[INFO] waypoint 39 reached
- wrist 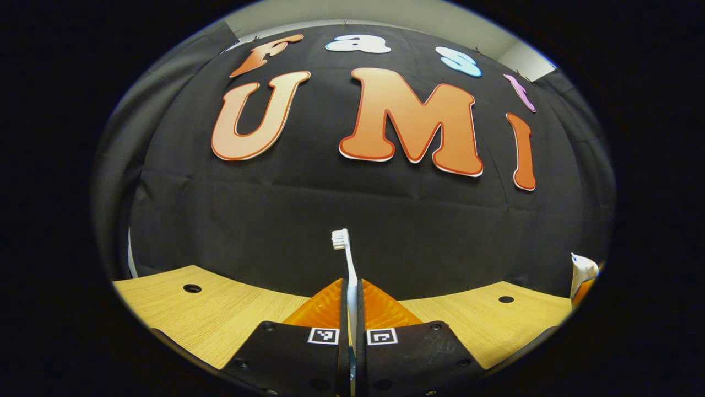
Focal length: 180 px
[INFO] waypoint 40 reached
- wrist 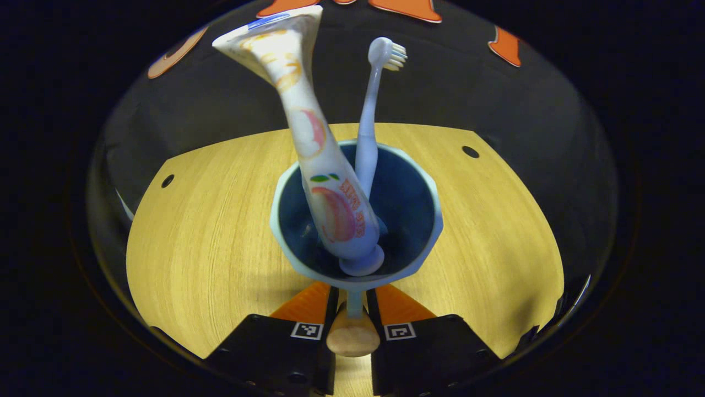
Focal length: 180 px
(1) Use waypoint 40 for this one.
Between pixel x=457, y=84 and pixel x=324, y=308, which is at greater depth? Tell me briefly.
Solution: Pixel x=457, y=84, it's more distant.
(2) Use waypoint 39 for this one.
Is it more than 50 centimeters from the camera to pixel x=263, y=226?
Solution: No
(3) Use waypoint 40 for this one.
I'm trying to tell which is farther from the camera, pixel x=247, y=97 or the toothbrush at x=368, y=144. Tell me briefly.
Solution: My answer is pixel x=247, y=97.
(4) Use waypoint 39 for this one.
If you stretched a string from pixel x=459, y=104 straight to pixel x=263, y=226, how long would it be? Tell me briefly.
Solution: Approximately 69.5 centimeters.
